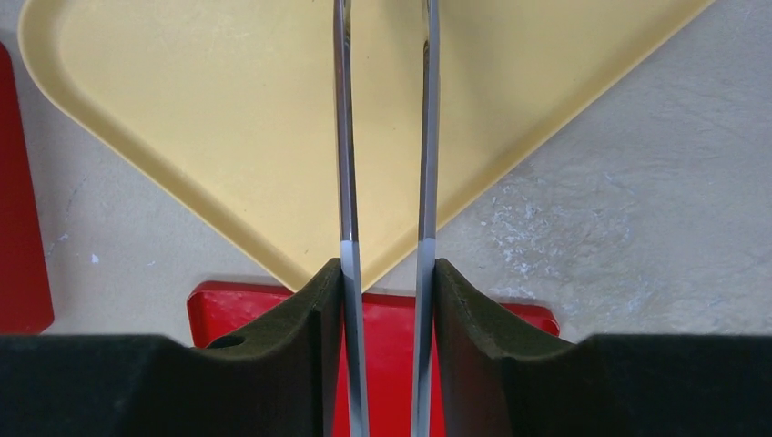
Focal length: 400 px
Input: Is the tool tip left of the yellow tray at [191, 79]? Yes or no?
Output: No.
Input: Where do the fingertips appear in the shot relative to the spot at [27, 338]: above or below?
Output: Above.
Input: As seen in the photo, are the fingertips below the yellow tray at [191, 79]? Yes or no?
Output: Yes.
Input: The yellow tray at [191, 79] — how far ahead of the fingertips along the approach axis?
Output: 10.6 centimeters.
